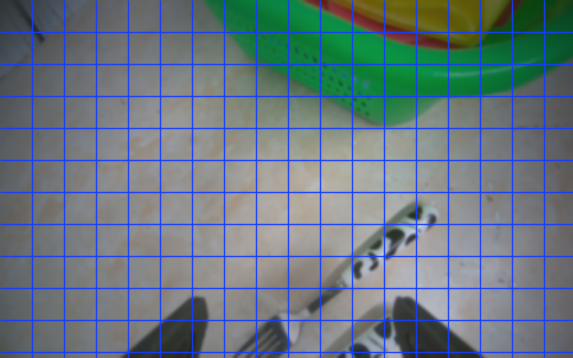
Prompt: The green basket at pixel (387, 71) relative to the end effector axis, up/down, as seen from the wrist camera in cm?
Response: up: 9.1cm

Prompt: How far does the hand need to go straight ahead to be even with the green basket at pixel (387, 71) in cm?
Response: 2.6cm

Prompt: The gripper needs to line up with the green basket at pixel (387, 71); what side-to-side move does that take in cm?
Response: right: 3.7cm

